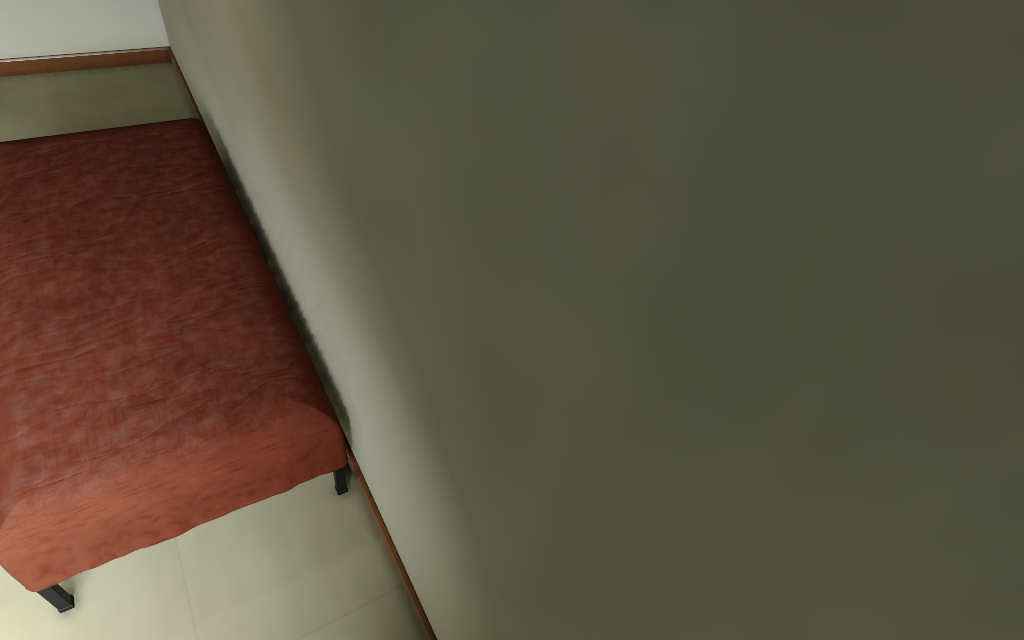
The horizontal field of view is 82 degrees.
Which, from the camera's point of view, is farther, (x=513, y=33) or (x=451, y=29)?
(x=451, y=29)

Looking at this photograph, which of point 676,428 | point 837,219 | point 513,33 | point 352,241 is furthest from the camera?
point 352,241

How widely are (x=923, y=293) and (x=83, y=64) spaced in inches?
190.03

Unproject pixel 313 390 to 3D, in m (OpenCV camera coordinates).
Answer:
(-0.596, 0.212, 1.766)

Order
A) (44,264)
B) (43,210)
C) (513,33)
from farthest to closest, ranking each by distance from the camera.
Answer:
1. (43,210)
2. (44,264)
3. (513,33)

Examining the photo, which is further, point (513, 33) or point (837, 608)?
point (513, 33)

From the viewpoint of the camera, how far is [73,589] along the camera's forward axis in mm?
1719

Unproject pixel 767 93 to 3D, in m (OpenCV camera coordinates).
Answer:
(0.135, -0.119, 0.310)

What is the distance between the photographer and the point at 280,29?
3.877 ft

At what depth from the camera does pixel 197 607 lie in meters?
1.728

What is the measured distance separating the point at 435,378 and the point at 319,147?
562 millimetres

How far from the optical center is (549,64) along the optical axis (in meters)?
0.463

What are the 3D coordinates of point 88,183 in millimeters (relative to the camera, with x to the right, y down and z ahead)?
(-1623, -523, 2254)

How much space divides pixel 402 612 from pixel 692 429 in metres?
1.643

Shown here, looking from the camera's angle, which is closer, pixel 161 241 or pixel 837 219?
pixel 837 219

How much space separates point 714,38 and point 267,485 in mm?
1758

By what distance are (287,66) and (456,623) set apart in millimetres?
1290

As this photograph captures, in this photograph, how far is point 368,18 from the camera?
760 millimetres

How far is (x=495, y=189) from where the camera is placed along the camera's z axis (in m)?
0.598

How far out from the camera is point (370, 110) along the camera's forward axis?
85.7 cm

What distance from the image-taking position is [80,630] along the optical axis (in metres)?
1.650

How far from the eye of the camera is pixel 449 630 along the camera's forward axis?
1472 millimetres

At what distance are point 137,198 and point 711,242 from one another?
2452mm
